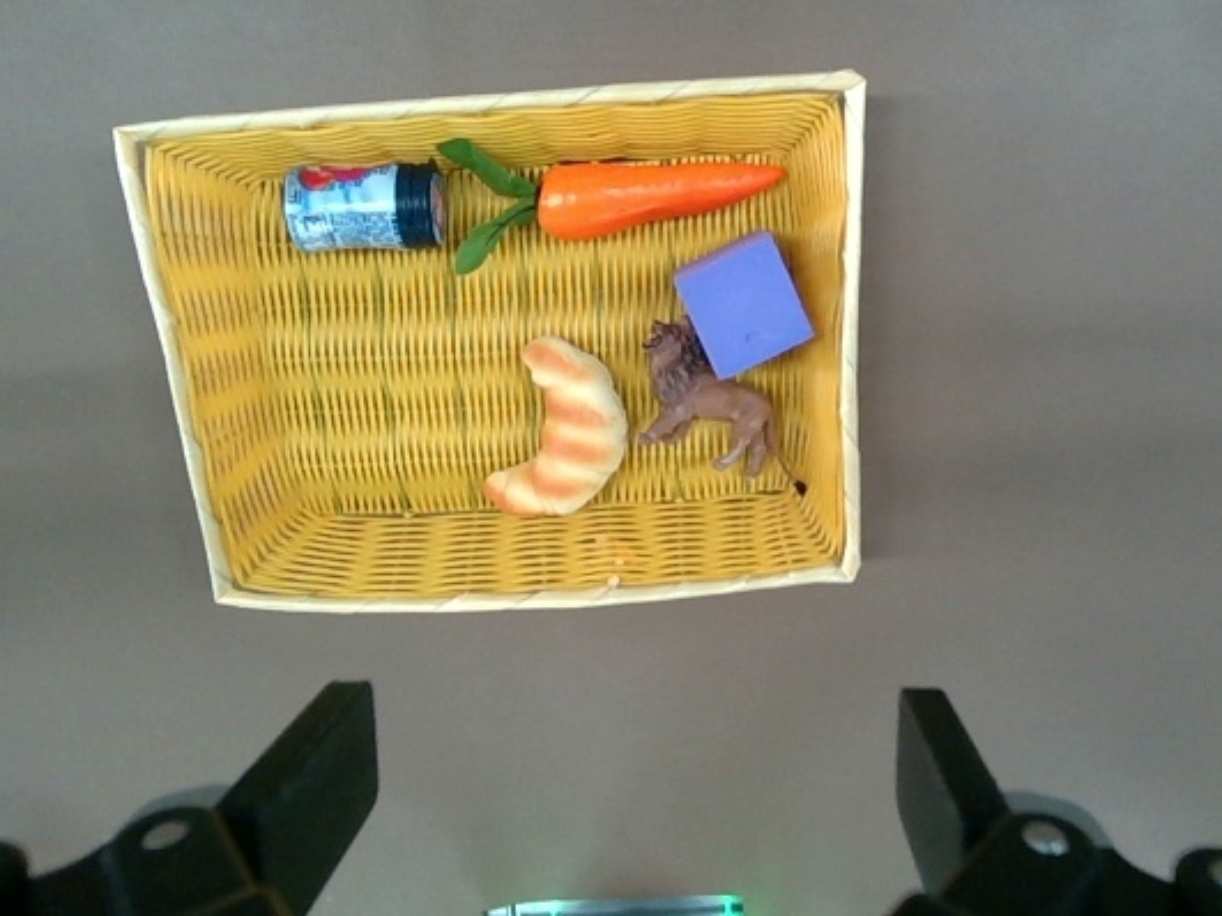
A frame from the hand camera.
In standard image coordinates, is the x value of the yellow basket at (x=355, y=390) greater than half the image width?
(1) yes (2) no
-> (2) no
To centre the yellow basket at (x=355, y=390), which direction would be productive to pan, right or left?
(1) left (2) right
-> (1) left
